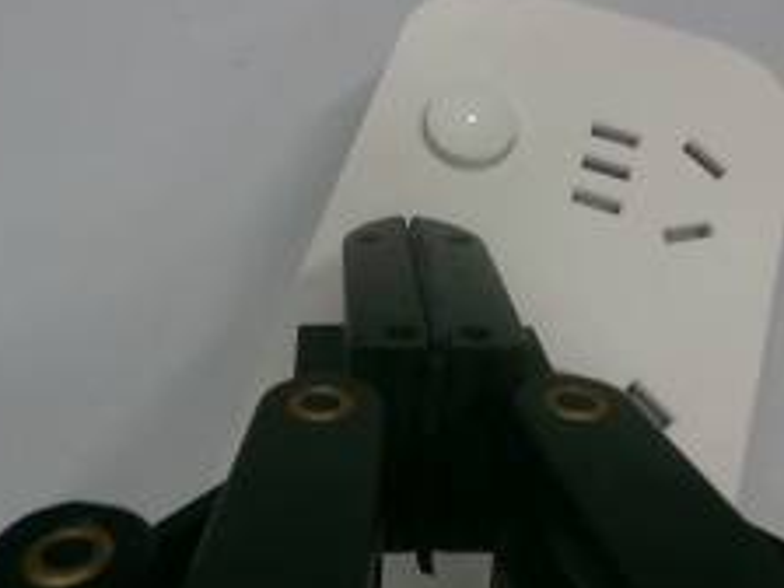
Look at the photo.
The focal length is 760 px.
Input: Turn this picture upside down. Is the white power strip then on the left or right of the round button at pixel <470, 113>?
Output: left
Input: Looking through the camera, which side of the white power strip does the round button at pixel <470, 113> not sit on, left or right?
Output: right
